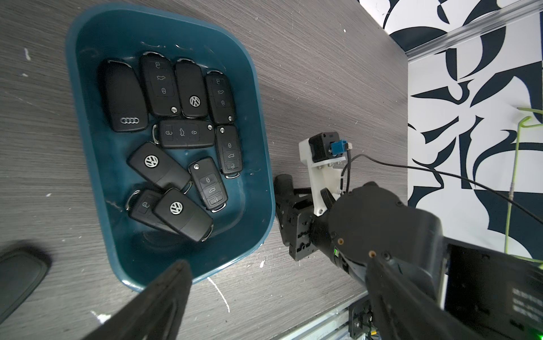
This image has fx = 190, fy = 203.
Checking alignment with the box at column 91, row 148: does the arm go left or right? left
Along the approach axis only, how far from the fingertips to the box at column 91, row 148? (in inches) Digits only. 2.9
